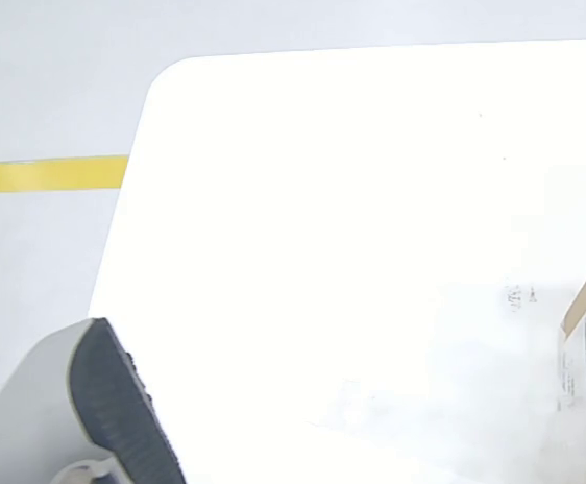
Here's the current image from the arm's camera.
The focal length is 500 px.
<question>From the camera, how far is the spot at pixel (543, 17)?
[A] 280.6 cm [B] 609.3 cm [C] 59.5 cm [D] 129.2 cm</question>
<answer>D</answer>
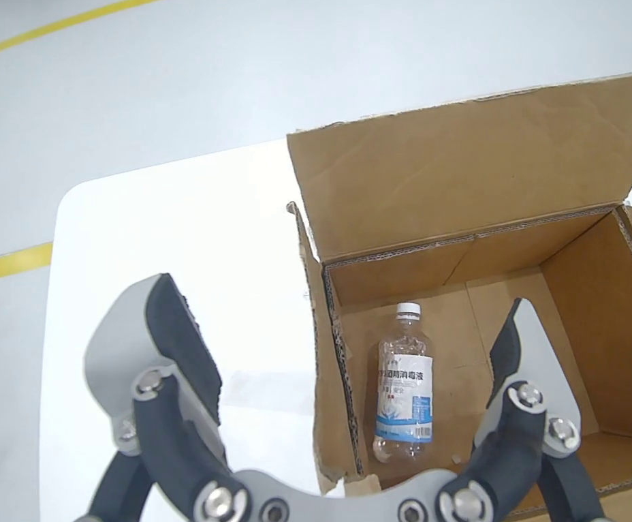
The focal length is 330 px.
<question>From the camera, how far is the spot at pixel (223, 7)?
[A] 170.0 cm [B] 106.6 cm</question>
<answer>A</answer>
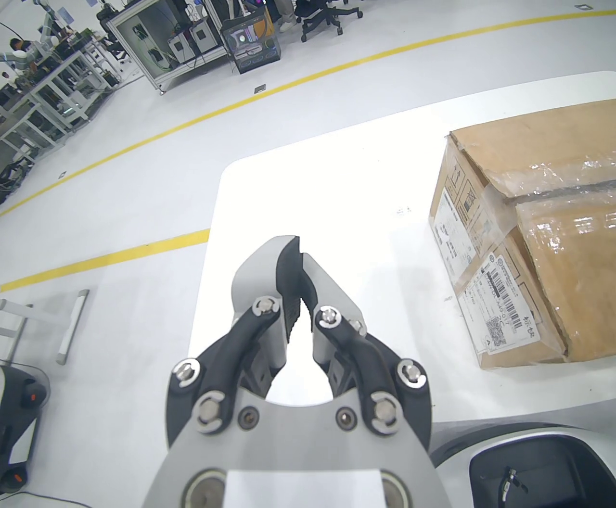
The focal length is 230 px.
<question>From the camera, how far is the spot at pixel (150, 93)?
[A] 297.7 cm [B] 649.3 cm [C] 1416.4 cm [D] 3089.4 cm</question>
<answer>A</answer>
